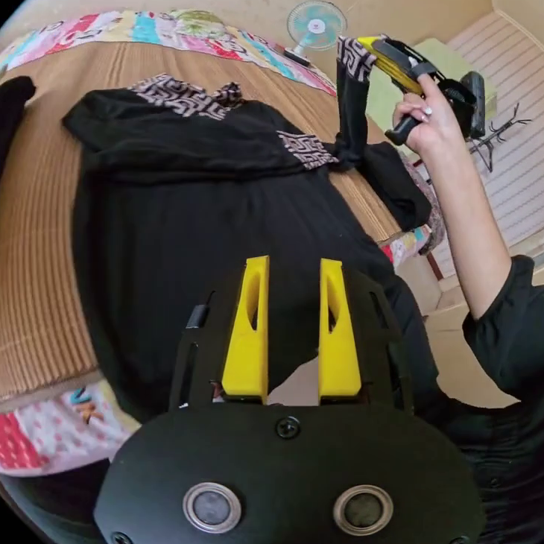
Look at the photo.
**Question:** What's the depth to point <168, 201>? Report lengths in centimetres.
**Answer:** It's roughly 24.6 centimetres from the lens.

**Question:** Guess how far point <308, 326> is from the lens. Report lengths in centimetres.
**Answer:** The camera is 28.8 centimetres from point <308, 326>.

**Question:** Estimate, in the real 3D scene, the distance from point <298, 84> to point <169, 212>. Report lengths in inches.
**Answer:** Estimated: 37.1 inches.

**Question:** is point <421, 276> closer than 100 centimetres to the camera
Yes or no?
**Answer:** no

